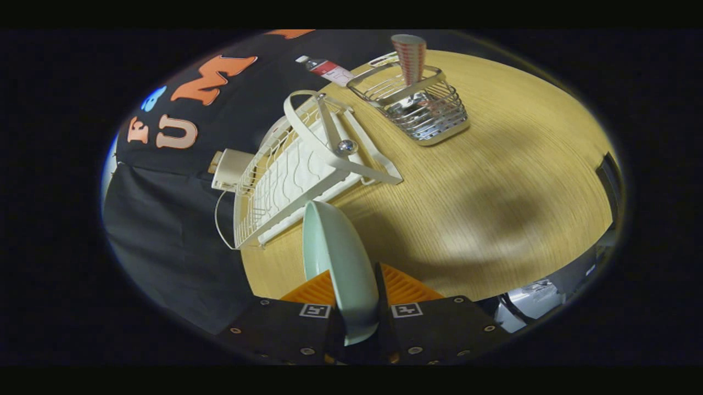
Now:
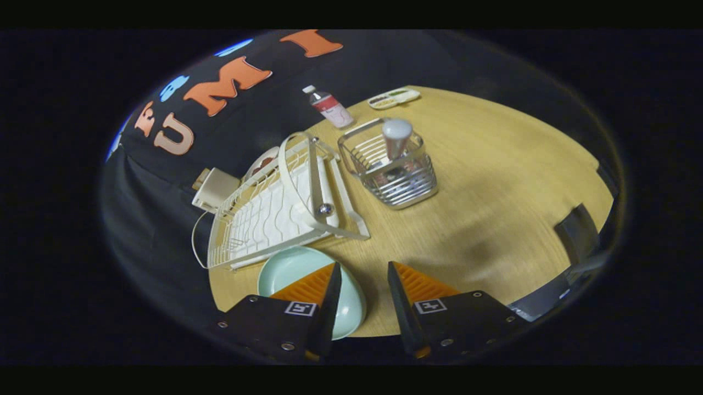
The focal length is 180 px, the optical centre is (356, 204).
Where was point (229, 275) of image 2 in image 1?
[259, 252]
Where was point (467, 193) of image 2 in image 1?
[501, 126]
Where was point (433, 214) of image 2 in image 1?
[470, 150]
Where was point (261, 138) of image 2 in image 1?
[267, 111]
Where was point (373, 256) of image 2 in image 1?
[409, 202]
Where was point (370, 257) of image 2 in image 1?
[407, 204]
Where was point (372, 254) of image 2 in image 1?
[408, 199]
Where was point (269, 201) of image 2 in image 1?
[287, 165]
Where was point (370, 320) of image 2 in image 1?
hidden
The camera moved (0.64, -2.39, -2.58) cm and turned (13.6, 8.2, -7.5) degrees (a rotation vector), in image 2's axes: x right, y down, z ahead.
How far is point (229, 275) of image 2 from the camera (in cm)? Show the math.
In image 1: (259, 252)
Lens distortion: too large to triangulate
Estimated depth ~ 34.5 cm
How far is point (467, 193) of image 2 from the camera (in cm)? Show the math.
In image 1: (501, 126)
Lens distortion: too large to triangulate
Estimated depth ~ 18.0 cm
